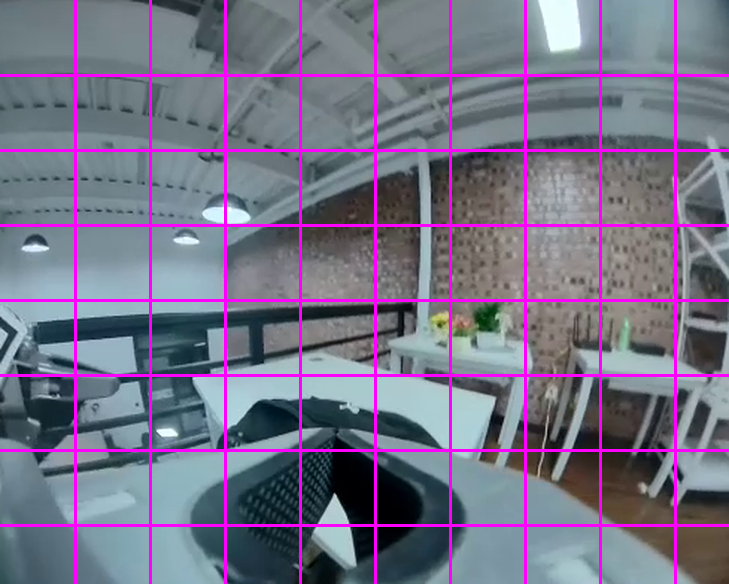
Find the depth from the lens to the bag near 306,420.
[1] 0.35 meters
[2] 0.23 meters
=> 1
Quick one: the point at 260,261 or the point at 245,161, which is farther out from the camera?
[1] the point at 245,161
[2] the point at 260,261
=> 2
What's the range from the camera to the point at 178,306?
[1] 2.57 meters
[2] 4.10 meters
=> 2
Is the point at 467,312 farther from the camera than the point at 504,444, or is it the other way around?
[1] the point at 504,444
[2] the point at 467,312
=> 2
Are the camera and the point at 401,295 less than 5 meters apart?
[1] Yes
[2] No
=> 1
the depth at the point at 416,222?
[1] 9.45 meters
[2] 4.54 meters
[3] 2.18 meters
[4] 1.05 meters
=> 3
